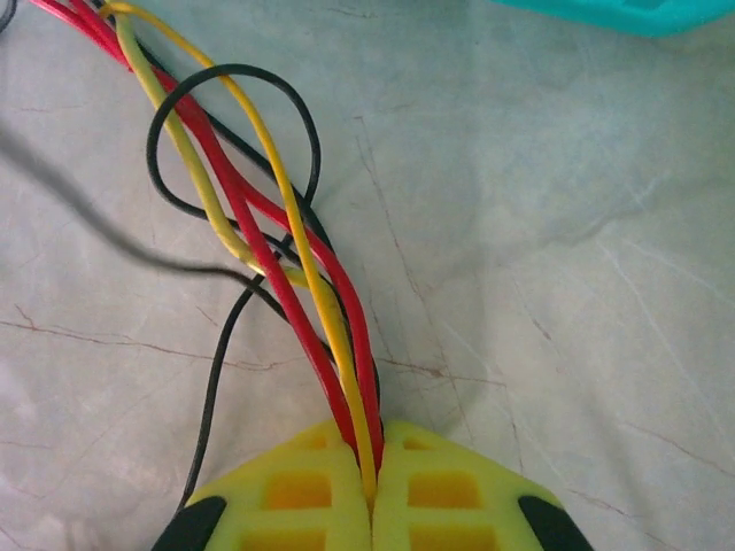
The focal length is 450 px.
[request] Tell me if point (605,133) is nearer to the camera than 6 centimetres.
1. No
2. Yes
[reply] 1
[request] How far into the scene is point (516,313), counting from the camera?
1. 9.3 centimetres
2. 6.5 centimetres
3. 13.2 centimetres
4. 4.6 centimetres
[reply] 1
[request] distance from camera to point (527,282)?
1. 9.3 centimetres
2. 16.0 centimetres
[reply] 1
